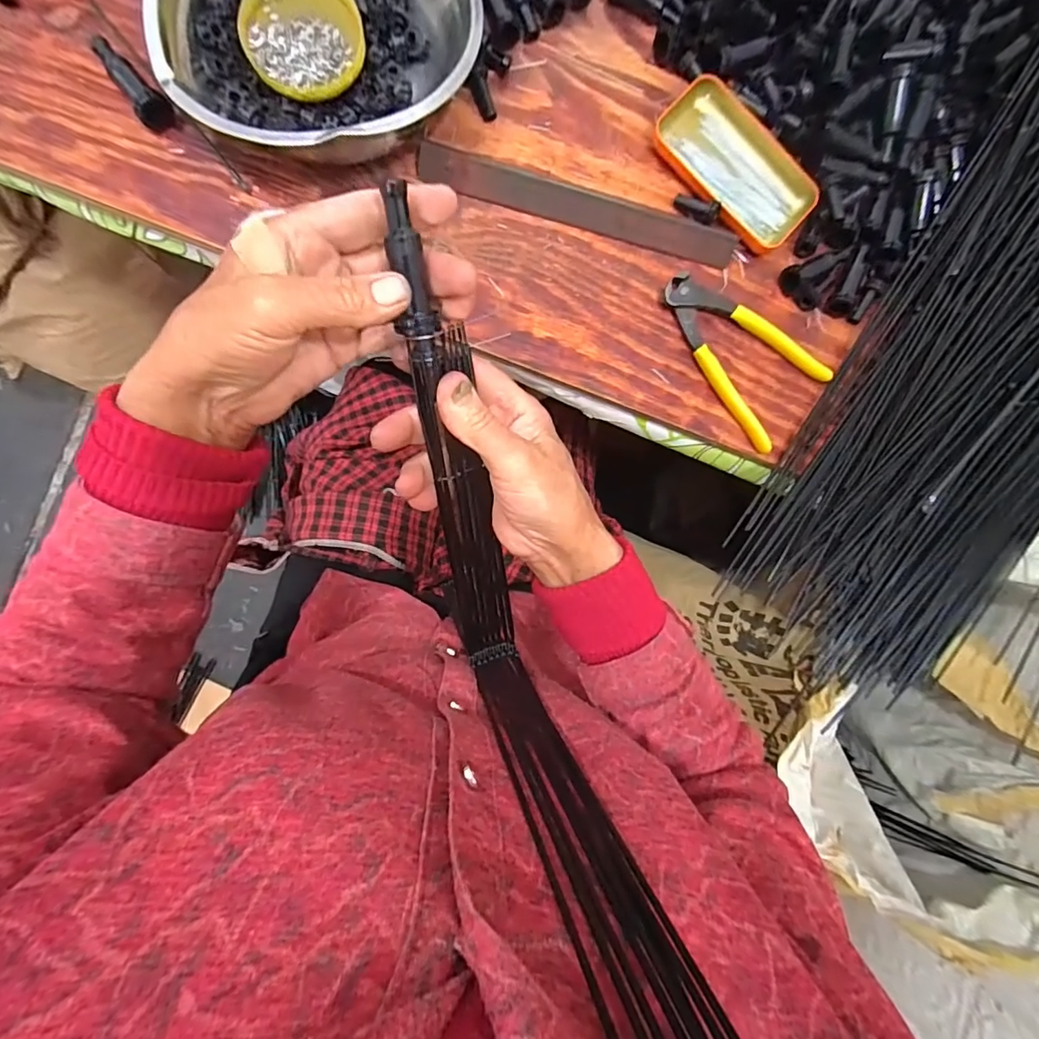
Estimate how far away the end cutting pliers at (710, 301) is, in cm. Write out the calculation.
Edge pixels: (685, 274), (821, 384)
Actual span parallel to the image plane ≈ 14.8 cm
Apparent span = √((821 - 685)² + (384 - 274)²) = 175 px
Focal length ≈ 510 px
Depth = focal length × actual span / apparent span = 510 × 14.8 / 175 = 43.1 cm
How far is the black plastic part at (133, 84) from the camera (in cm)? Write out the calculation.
Edge pixels: (90, 43), (174, 127)
Actual span parallel to the image plane ≈ 8.5 cm
Apparent span = √((174 - 90)² + (127 - 43)²) = 119 px
Depth = focal length × actual span / apparent span = 510 × 8.5 / 119 = 36.4 cm
